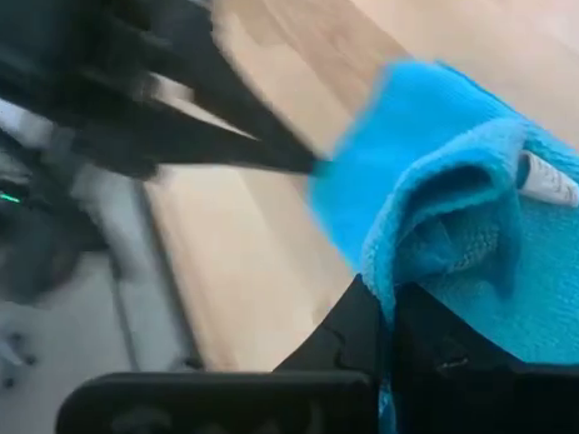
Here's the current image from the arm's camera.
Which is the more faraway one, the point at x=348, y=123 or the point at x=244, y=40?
The point at x=244, y=40.
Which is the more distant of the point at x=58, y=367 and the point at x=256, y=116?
The point at x=58, y=367.
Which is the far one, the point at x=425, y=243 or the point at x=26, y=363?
The point at x=26, y=363.
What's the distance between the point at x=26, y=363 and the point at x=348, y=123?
About 295.3 centimetres.
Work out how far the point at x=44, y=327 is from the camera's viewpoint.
About 246.8 centimetres.
